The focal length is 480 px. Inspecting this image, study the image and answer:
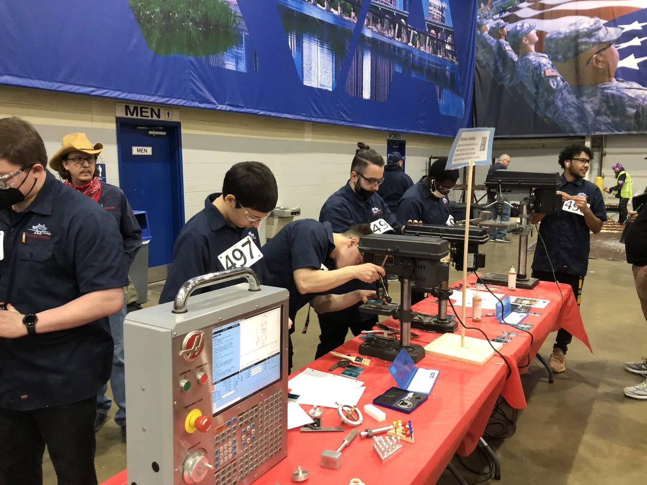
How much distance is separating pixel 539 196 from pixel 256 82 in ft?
11.4

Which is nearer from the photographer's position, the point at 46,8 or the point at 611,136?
the point at 46,8

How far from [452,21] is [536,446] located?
870 cm

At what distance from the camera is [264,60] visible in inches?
210

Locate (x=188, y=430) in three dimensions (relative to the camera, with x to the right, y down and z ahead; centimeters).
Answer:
(-23, 31, 80)

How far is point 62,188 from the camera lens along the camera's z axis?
1.31 metres

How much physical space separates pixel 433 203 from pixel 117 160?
2860 millimetres

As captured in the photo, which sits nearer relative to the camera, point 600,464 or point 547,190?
point 600,464

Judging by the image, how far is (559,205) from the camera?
2.83m

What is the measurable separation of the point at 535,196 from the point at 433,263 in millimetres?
1536

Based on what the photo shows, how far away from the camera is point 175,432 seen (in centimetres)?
79

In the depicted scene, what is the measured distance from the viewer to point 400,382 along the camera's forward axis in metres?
1.47

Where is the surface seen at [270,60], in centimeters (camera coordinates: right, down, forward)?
(-59, -205, 541)

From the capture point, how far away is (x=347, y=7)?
661cm

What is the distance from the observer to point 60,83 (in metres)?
3.61

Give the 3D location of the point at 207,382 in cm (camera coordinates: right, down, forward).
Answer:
(-20, 24, 83)

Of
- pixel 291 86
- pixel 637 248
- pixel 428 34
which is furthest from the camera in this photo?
pixel 428 34

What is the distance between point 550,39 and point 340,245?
9.46 meters

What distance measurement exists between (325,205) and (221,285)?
130 cm

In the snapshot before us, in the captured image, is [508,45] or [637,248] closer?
[637,248]

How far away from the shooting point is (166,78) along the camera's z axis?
14.2ft

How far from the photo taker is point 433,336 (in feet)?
6.36

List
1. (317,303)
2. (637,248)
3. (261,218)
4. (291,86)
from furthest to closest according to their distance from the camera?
(291,86)
(637,248)
(317,303)
(261,218)
